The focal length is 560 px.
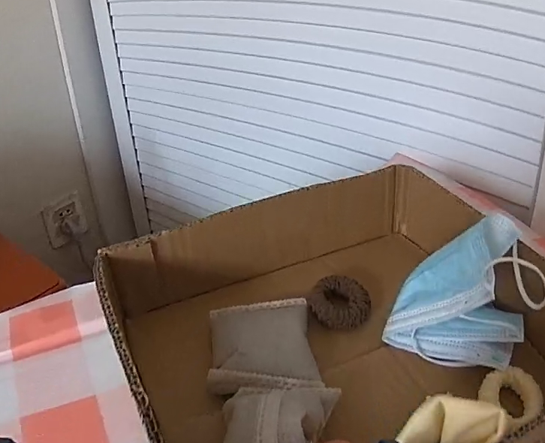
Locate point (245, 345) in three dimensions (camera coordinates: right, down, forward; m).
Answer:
(-0.016, 0.075, 0.334)

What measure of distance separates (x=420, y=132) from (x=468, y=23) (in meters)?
0.141

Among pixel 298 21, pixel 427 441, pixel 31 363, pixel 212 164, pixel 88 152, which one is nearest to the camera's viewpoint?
pixel 427 441

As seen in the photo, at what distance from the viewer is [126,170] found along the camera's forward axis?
1.051 metres

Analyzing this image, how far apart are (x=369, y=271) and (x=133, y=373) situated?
0.220 m

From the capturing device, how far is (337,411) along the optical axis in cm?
30.4

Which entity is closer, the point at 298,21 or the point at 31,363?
the point at 31,363

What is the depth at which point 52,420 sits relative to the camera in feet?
1.059

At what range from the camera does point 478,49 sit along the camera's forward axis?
0.506 meters

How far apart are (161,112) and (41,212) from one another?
300 millimetres

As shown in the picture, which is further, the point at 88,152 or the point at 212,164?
the point at 88,152

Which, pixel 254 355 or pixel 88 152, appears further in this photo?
pixel 88 152

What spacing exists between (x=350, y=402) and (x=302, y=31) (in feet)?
1.544

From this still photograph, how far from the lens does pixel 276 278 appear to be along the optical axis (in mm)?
425

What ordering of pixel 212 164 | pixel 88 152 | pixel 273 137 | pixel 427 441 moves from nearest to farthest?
pixel 427 441 < pixel 273 137 < pixel 212 164 < pixel 88 152

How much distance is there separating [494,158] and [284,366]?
354 millimetres

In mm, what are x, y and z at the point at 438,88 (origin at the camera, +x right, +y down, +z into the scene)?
(174, -142, 559)

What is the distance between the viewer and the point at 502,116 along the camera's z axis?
52.0 cm

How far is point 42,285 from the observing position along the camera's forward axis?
0.550 meters

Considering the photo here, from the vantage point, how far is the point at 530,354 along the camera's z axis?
13.16 inches

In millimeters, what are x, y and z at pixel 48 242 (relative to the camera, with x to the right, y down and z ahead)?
(-422, 32, 1002)

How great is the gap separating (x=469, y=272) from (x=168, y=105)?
0.671m

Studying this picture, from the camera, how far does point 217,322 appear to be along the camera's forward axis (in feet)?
1.199
